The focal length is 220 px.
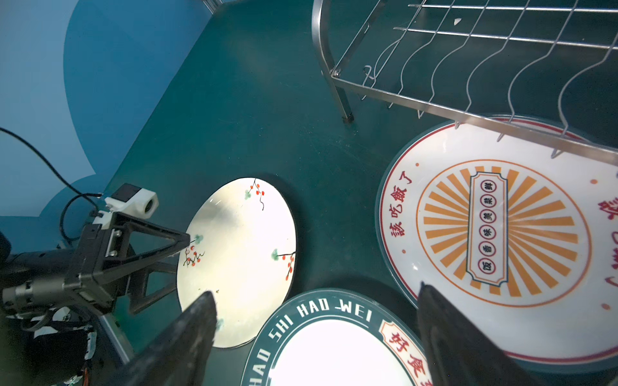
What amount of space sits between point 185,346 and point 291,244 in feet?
0.652

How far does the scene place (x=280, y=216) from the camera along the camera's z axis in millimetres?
288

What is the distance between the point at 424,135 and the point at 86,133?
71.6 cm

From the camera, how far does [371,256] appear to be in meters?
0.235

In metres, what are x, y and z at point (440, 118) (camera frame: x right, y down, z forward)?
(0.153, -0.063, 0.256)

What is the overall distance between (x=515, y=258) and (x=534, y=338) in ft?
0.179

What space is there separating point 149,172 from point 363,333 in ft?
1.694

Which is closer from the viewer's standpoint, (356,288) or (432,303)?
(432,303)

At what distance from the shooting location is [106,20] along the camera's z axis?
49.9 centimetres

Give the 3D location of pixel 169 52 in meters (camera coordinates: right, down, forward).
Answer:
(-0.392, -0.321, 0.600)

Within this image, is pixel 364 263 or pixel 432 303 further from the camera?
pixel 364 263

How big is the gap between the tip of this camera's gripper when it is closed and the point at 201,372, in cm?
4.7

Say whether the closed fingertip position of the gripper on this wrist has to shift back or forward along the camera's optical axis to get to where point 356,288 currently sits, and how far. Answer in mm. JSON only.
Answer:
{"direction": "forward", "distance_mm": 137}

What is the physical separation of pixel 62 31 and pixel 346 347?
0.749m

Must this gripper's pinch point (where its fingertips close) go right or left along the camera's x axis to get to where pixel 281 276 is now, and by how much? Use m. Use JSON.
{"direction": "left", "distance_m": 0.034}

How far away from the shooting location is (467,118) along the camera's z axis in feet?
0.573

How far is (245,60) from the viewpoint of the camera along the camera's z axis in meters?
0.484

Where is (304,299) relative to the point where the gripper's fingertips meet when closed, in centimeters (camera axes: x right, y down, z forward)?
(-0.5, 7.3, 13.7)

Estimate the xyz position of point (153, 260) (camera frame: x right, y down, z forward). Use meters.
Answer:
(-0.180, 0.090, 0.248)

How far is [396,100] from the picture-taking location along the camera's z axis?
20.3 centimetres

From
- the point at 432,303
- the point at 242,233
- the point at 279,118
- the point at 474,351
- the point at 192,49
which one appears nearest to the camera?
the point at 474,351

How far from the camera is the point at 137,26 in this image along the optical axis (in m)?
0.542

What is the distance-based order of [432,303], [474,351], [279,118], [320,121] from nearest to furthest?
[474,351], [432,303], [320,121], [279,118]

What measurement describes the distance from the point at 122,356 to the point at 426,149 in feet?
1.670

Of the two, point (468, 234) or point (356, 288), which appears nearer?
point (468, 234)

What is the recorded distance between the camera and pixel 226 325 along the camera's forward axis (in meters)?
0.268

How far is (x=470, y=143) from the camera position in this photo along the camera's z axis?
0.742 feet
